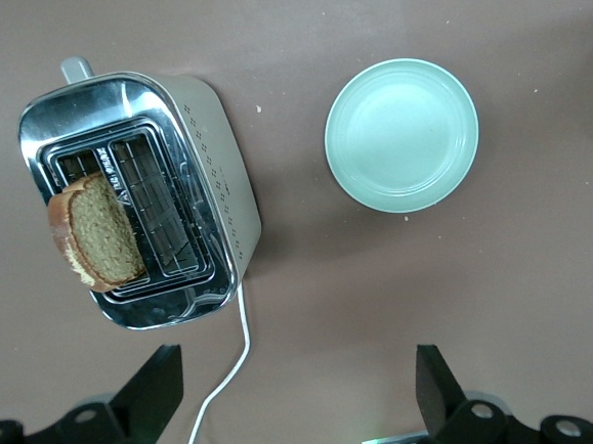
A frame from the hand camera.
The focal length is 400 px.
Operator: For alignment with the pale green plate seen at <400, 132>, is a rightward move of the end effector required?
Robot: Yes.
Operator: Does the toaster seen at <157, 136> sit on the left-hand side of the gripper in this picture?
Robot: Yes.
Operator: How far is it, along the gripper's heading, from the fingertips to the pale green plate? (in cm) Leave out the unit.
Robot: 37.6
Operator: How far off are the gripper fingertips from the slice seen at <89, 223>? (in cm) Leave out the unit.
Robot: 27.8
Operator: How far ahead of the fingertips, along the approach axis, is the toaster? (in cm) Leave out the unit.
Robot: 19.7
